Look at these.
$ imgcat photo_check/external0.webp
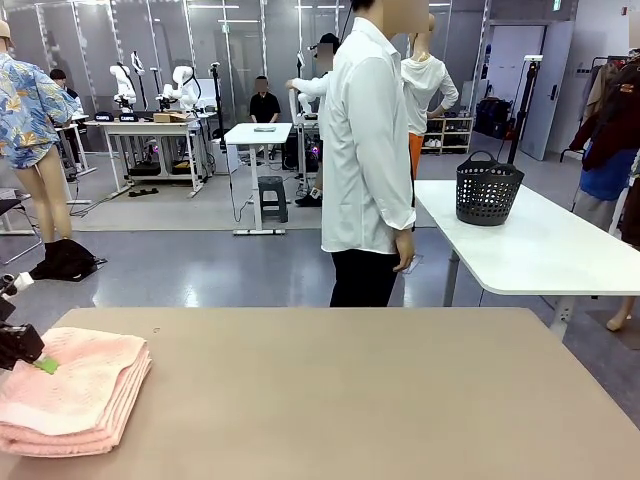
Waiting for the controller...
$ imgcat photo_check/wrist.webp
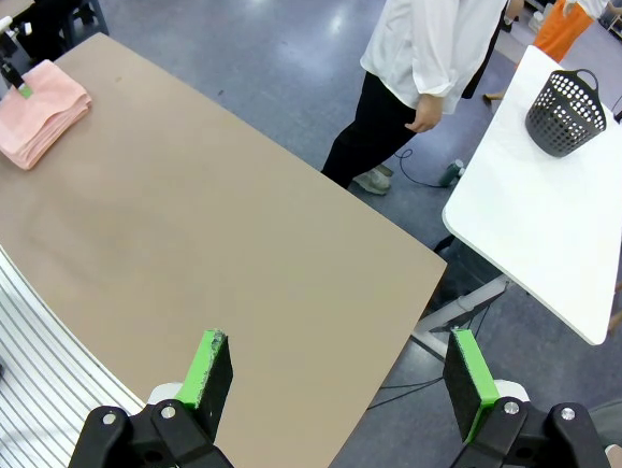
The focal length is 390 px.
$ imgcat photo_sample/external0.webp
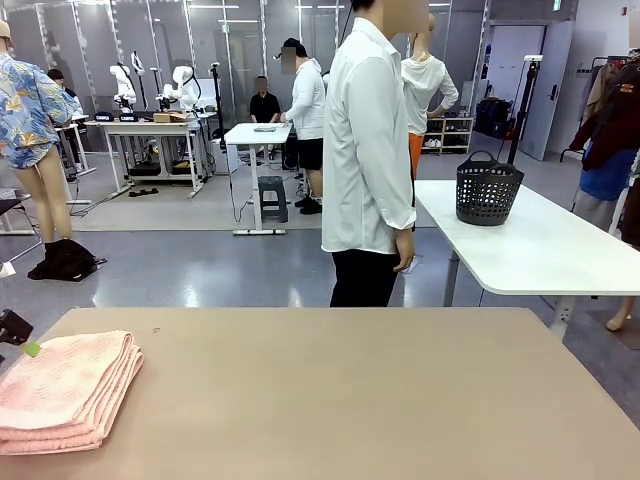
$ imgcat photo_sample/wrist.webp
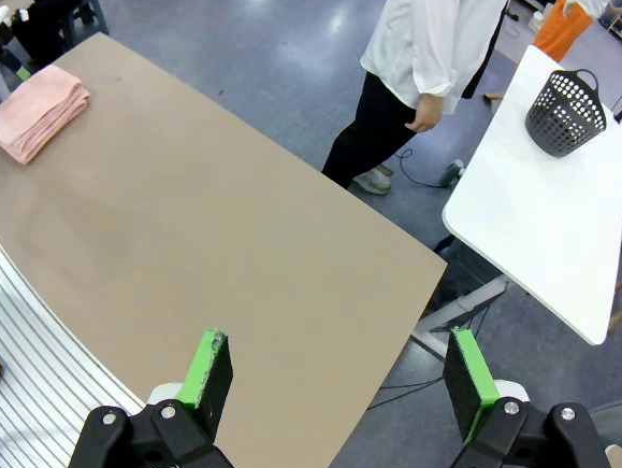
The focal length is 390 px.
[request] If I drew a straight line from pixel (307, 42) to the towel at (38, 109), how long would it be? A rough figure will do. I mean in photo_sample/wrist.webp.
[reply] Around 77 in
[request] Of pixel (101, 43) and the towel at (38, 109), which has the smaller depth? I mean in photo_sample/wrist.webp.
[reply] The towel at (38, 109)
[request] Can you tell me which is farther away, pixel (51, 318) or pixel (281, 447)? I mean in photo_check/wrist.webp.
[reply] Pixel (51, 318)
